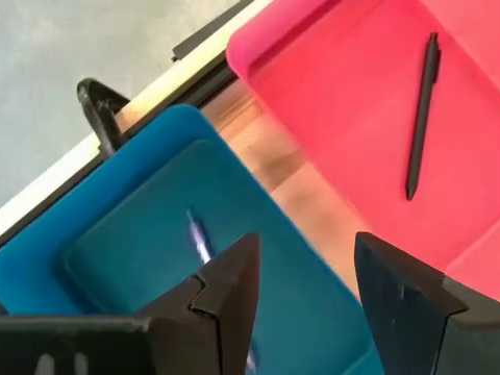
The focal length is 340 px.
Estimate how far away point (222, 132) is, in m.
0.296
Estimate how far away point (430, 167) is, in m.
0.293
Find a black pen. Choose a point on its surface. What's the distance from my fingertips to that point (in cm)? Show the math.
Where the fingertips would meet: pixel (313, 249), depth ≈ 11.0 cm
Black pen: pixel (431, 58), depth ≈ 28.8 cm
Ahead = object depth − fingertip depth = 28.8 − 11.0 = 17.8 cm
Right of the fingertips ≈ 11.8 cm
Down from the fingertips ≈ -13.2 cm
Distance = √(ahead² + right² + down²) = √(17.8² + 11.8² + (-13.2)²) = 25.1 cm
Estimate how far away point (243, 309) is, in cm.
7.5
